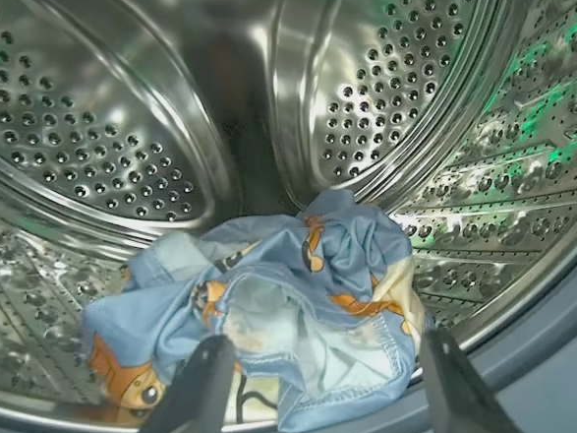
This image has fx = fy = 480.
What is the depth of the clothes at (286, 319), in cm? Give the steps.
Actual size: about 14.6 cm
Opposite edges: (95, 371), (412, 285)
Size in the image = sqrt((412 - 95)^2 + (371 - 285)^2) = 328 px
Distance = focal length * actual size / size in the image = 480 * 14.6 / 328 = 21.4 cm
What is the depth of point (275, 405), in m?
0.212
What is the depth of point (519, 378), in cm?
18.5
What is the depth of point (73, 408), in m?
0.189
